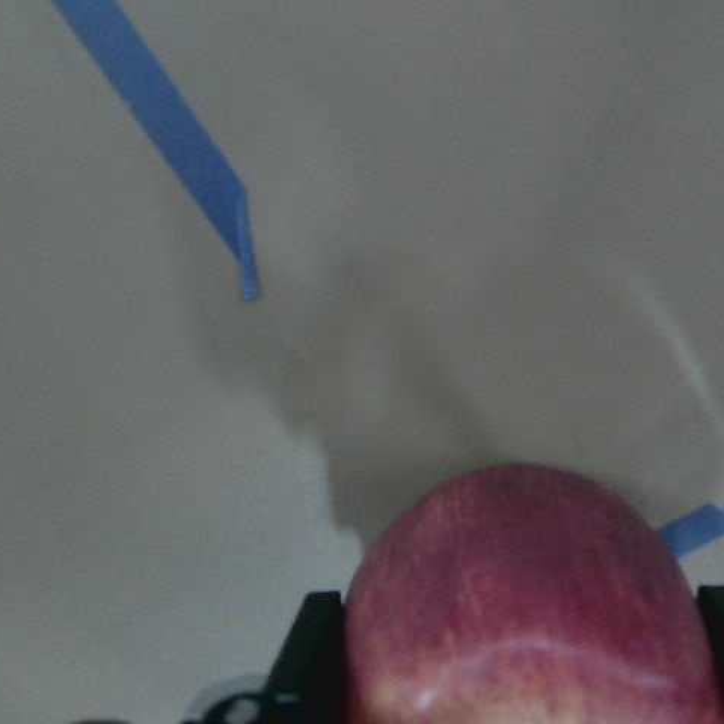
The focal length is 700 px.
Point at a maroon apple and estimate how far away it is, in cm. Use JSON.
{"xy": [519, 599], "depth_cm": 12.2}
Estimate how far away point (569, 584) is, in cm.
12.3
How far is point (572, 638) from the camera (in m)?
0.12
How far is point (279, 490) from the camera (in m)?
0.15
